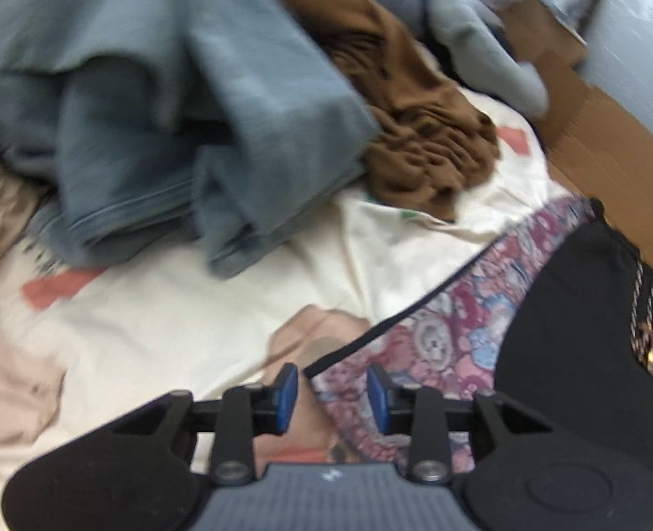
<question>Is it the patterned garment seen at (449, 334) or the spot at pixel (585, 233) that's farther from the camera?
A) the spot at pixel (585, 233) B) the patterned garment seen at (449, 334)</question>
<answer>A</answer>
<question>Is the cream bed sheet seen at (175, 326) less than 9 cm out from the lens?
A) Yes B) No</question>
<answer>B</answer>
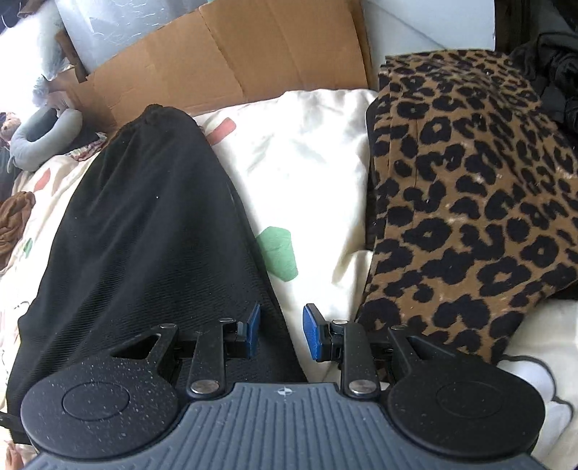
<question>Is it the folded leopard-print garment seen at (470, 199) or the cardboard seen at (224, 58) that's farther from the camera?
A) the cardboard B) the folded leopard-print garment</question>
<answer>A</answer>
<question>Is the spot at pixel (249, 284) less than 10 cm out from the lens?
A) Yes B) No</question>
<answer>B</answer>
